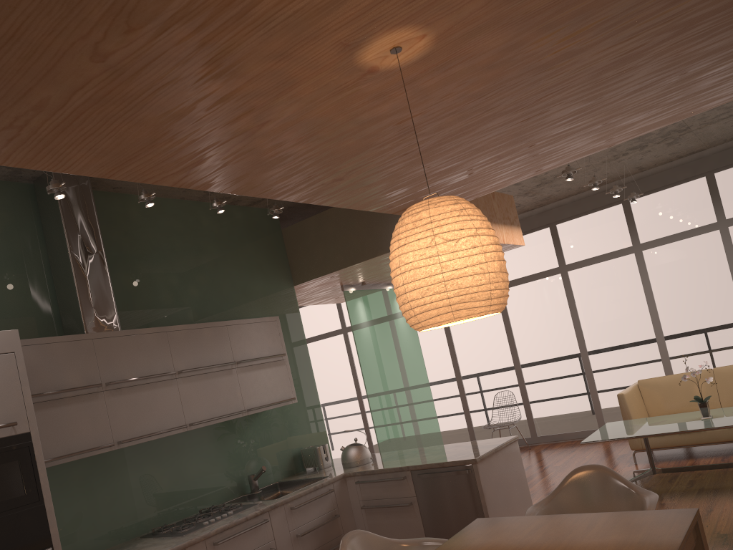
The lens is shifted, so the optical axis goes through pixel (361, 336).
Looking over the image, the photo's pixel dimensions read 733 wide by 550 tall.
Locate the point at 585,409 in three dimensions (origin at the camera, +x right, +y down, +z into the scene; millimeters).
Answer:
(3199, 1051, 9025)

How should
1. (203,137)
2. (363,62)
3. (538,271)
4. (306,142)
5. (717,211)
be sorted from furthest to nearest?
(538,271), (717,211), (306,142), (203,137), (363,62)

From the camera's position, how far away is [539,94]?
3.10 m

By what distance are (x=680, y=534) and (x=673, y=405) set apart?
5.34 m

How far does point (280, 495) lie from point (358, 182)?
9.31 ft

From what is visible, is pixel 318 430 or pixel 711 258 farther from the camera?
pixel 711 258

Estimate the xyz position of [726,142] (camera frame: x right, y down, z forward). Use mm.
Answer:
(4444, -2367, 7704)

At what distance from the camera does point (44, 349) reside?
3712 mm

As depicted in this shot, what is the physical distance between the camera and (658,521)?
2549 millimetres

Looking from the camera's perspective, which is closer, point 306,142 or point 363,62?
point 363,62

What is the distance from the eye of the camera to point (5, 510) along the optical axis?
121 inches

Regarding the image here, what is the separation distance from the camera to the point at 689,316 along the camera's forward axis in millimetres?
8138

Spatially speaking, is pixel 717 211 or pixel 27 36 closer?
pixel 27 36

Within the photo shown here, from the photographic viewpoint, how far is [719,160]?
7757mm

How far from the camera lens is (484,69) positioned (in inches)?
105

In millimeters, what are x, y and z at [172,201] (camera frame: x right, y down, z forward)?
(-1561, -1109, 5202)

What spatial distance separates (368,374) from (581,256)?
3.92m

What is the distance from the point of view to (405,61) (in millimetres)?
2439

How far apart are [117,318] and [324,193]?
64.4 inches

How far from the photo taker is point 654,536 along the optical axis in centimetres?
240

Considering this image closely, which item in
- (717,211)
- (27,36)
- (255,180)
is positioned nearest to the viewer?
(27,36)

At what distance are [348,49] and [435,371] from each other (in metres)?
8.40

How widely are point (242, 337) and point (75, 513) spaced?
171cm
